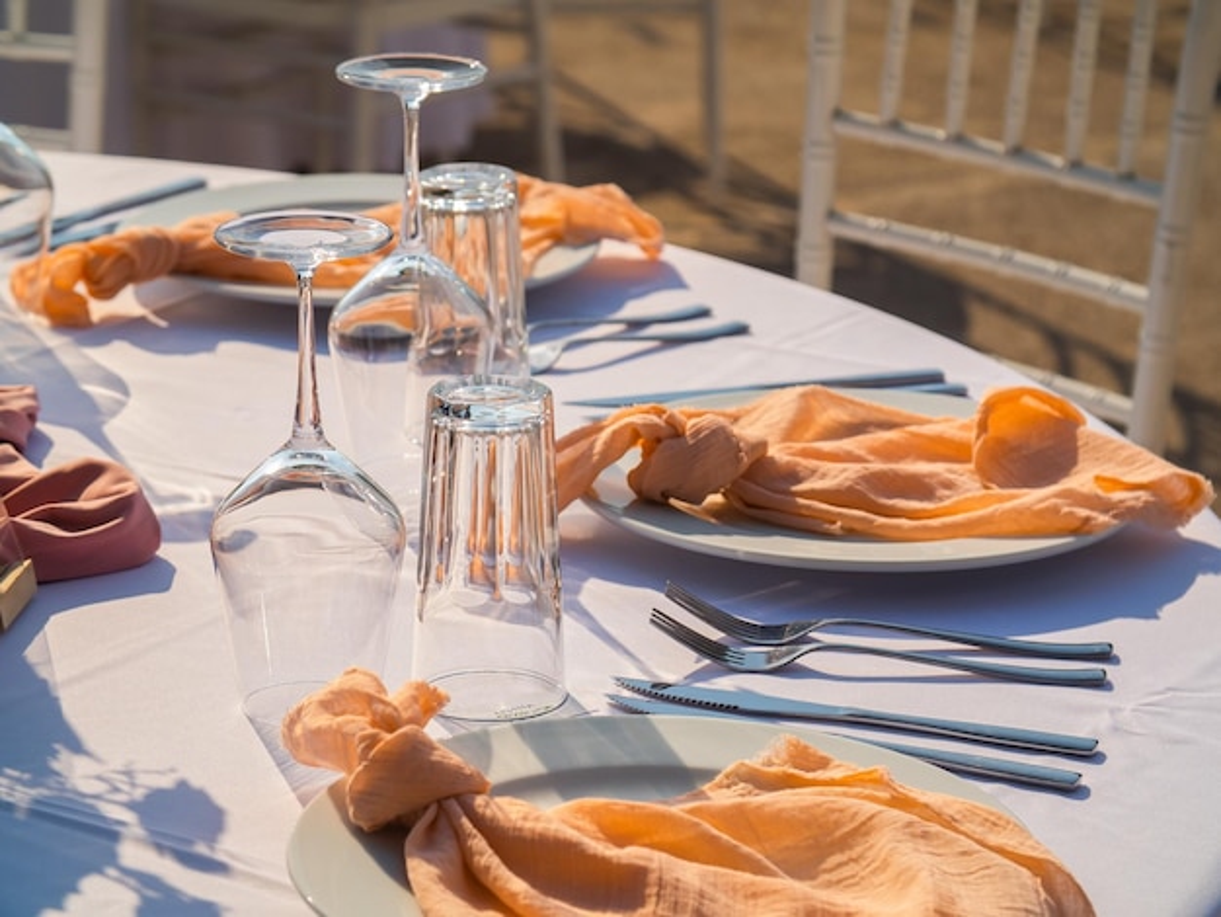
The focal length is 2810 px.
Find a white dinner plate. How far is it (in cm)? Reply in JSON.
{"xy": [814, 545], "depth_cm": 134.4}
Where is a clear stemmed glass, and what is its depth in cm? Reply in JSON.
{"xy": [305, 512], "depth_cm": 120.4}
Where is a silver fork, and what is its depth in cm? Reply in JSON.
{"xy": [857, 648], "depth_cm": 126.0}
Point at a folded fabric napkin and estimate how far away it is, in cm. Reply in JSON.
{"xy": [890, 469], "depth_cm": 139.5}
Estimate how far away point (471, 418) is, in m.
1.188
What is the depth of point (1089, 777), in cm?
116.8
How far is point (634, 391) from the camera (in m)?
1.595
